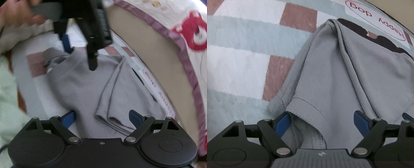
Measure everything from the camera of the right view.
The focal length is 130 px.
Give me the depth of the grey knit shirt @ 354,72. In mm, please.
210 mm
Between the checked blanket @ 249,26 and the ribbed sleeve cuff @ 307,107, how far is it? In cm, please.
16.0 cm
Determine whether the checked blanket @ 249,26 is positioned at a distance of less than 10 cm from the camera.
no
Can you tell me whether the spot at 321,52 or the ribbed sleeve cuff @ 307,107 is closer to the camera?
the ribbed sleeve cuff @ 307,107
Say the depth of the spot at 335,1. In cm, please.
28.7 cm
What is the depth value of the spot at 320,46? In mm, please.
205 mm
